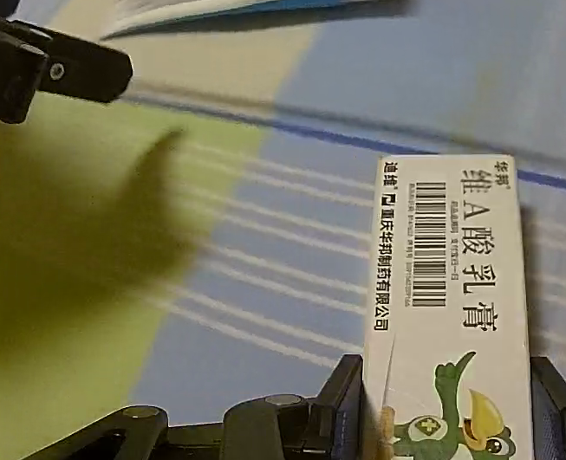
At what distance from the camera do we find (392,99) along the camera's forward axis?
22.4 cm

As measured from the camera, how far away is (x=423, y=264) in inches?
5.70

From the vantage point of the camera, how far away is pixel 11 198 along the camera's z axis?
24.8cm

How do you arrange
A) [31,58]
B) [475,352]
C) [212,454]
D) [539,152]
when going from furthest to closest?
1. [539,152]
2. [31,58]
3. [475,352]
4. [212,454]

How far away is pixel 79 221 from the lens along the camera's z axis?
0.232 meters

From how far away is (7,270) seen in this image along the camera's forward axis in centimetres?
23.0

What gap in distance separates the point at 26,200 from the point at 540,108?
0.196 meters

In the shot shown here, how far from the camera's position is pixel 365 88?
0.229 meters

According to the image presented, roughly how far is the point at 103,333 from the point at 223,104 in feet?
0.312

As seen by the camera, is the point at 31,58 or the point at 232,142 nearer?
the point at 31,58

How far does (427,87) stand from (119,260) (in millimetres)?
123

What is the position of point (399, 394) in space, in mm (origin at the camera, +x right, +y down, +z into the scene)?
(23, 34, 129)

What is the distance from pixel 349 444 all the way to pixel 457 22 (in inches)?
7.07

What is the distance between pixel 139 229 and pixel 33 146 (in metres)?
0.077

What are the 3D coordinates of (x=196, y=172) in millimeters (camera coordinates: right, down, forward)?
(-31, -20, 229)

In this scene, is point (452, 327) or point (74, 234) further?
point (74, 234)

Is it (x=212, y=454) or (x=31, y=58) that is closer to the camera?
(x=212, y=454)

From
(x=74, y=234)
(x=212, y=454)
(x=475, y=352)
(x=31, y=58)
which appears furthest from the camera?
(x=74, y=234)

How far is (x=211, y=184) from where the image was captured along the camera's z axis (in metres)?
0.225

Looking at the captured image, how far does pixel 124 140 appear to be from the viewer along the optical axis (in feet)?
0.809

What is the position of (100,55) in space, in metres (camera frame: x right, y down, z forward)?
(-0.062, -0.056, 0.204)

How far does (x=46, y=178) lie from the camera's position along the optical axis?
249 mm

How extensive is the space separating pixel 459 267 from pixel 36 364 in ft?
0.472
